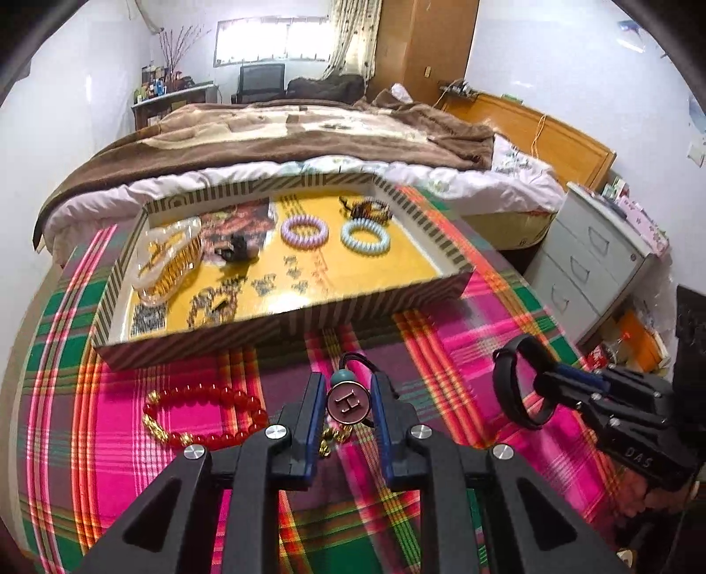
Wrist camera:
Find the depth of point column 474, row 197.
around 0.698 m
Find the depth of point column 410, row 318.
around 0.226 m
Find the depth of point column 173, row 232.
around 0.209 m
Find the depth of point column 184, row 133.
around 0.644 m
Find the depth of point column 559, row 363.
around 0.148 m
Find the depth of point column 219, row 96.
around 1.726 m
